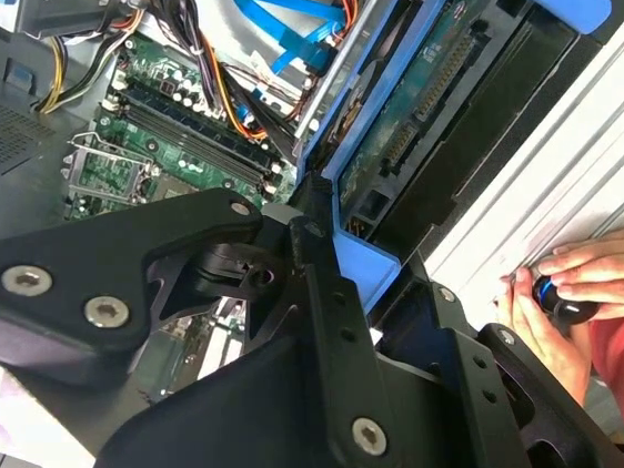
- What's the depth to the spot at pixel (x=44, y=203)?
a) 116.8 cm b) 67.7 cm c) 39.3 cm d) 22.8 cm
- c
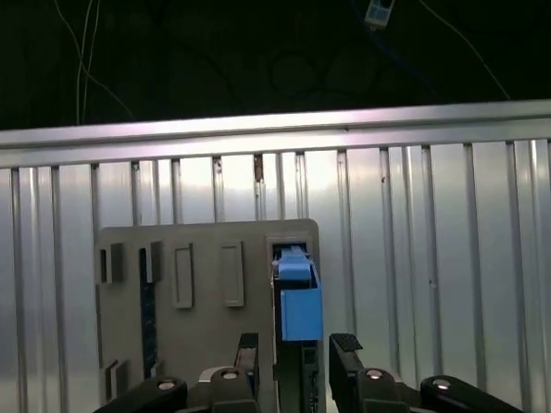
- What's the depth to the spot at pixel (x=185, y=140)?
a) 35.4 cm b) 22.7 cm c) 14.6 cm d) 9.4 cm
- a
